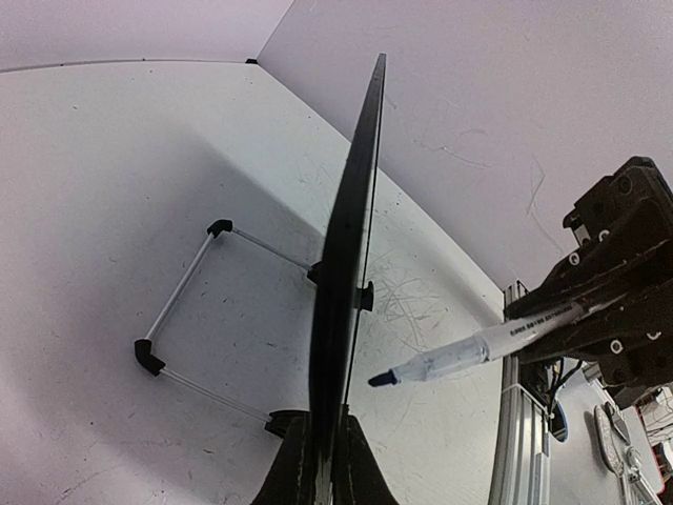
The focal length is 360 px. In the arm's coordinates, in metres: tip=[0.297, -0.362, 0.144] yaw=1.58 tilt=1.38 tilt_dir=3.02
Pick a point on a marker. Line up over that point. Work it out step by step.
Marker: at (494, 342)
Where the gripper would land: (195, 491)
Offset right in the image: about 0.030 m
Offset up in the image: about 0.015 m
Image right, in the arm's axes = (cos(yaw), sin(yaw)) = (cos(1.58), sin(1.58)) = (-0.009, 1.000)
Image up, in the arm's axes = (-sin(yaw), cos(yaw)) = (-1.000, -0.009)
Move = offset right * image right + offset up * image up = 0.030 * (-0.009, 1.000) + 0.015 * (-1.000, -0.009) = (-0.015, 0.030) m
New position = tip + move = (0.297, -0.362) + (-0.015, 0.030) = (0.282, -0.332) m
Distance to move = sqrt((-0.015)^2 + 0.030^2) = 0.034 m
Lined up to begin with (within 0.02 m)? 0.034 >= 0.02, so no
